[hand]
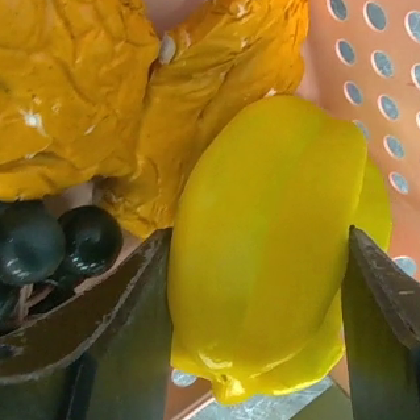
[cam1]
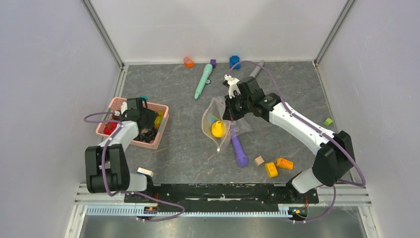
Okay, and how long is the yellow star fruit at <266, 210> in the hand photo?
Somewhere around 7.0 cm.

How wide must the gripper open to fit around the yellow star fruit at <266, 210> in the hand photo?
3.9 cm, roughly.

